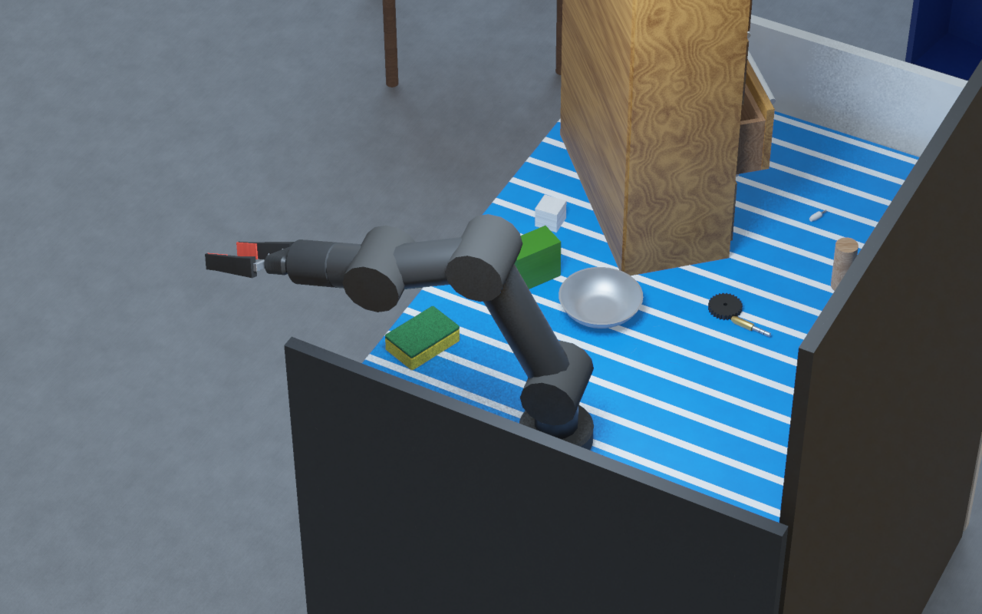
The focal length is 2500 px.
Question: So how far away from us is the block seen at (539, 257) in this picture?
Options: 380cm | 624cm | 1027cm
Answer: 380cm

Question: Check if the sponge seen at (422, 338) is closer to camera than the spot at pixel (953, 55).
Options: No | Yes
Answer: Yes

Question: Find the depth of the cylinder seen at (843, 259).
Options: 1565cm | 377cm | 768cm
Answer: 377cm

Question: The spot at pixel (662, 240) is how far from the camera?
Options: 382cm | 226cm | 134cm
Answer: 382cm

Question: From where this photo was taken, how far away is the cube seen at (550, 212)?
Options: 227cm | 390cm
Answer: 390cm

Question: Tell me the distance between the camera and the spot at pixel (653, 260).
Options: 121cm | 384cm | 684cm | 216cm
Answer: 384cm

